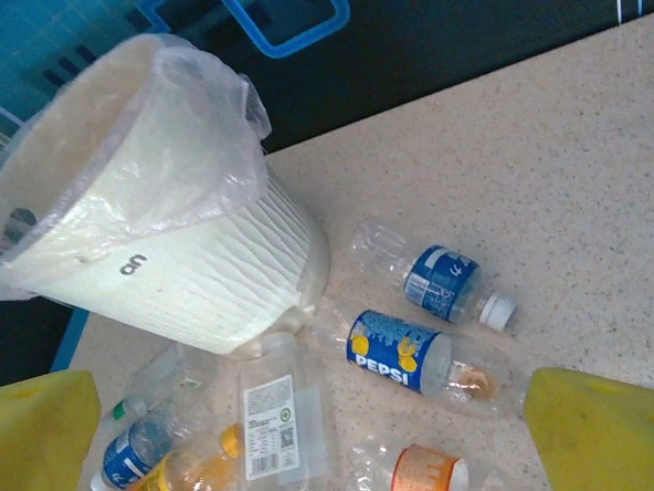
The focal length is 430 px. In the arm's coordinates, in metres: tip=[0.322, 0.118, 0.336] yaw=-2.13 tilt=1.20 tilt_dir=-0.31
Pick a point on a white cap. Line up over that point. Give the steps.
White cap: at (497, 312)
Where the gripper would land: below the picture
Offset right in the picture: about 0.010 m
Offset up in the picture: about 0.142 m
Picture right, in the arm's axes = (cos(yaw), sin(yaw)) = (cos(-2.13), sin(-2.13)) = (-0.531, -0.848)
Picture up, in the arm's axes = (-sin(yaw), cos(yaw)) = (0.848, -0.531)
Move = offset right * picture right + offset up * picture up = 0.010 * (-0.531, -0.848) + 0.142 * (0.848, -0.531) = (0.115, -0.084) m
Goal = tip + move = (0.322, 0.118) + (0.115, -0.084) = (0.437, 0.034) m
Length of the move = sqrt(0.115^2 + (-0.084)^2) = 0.142 m
Already lined up (within 0.02 m)? 0.142 >= 0.02, so no
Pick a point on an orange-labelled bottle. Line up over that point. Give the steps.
Orange-labelled bottle: at (428, 471)
Where the gripper would land: below the picture
Offset right in the picture: about -0.065 m
Offset up in the picture: about 0.025 m
Picture right, in the arm's axes = (cos(yaw), sin(yaw)) = (cos(-2.13), sin(-2.13)) = (-0.531, -0.848)
Picture up, in the arm's axes = (-sin(yaw), cos(yaw)) = (0.848, -0.531)
Move = offset right * picture right + offset up * picture up = -0.065 * (-0.531, -0.848) + 0.025 * (0.848, -0.531) = (0.056, 0.042) m
Goal = tip + move = (0.322, 0.118) + (0.056, 0.042) = (0.378, 0.160) m
Length of the move = sqrt(0.056^2 + 0.042^2) = 0.070 m
Already lined up (within 0.02 m)? 0.070 >= 0.02, so no
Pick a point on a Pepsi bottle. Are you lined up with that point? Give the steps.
Pepsi bottle: at (399, 351)
Where the gripper would land: below the picture
Offset right in the picture: about -0.072 m
Offset up in the picture: about 0.117 m
Picture right, in the arm's axes = (cos(yaw), sin(yaw)) = (cos(-2.13), sin(-2.13)) = (-0.531, -0.848)
Picture up, in the arm's axes = (-sin(yaw), cos(yaw)) = (0.848, -0.531)
Move = offset right * picture right + offset up * picture up = -0.072 * (-0.531, -0.848) + 0.117 * (0.848, -0.531) = (0.137, -0.001) m
Goal = tip + move = (0.322, 0.118) + (0.137, -0.001) = (0.459, 0.117) m
Length of the move = sqrt(0.137^2 + (-0.001)^2) = 0.137 m
Lined up (within 0.02 m)? 0.137 >= 0.02, so no
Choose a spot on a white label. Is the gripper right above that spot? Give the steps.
White label: at (271, 414)
Where the gripper would land: below the picture
Offset right in the picture: about -0.213 m
Offset up in the picture: about 0.088 m
Picture right, in the arm's axes = (cos(yaw), sin(yaw)) = (cos(-2.13), sin(-2.13)) = (-0.531, -0.848)
Picture up, in the arm's axes = (-sin(yaw), cos(yaw)) = (0.848, -0.531)
Move = offset right * picture right + offset up * picture up = -0.213 * (-0.531, -0.848) + 0.088 * (0.848, -0.531) = (0.188, 0.134) m
Goal = tip + move = (0.322, 0.118) + (0.188, 0.134) = (0.510, 0.252) m
Length of the move = sqrt(0.188^2 + 0.134^2) = 0.231 m
Lined up (within 0.02 m)? 0.231 >= 0.02, so no
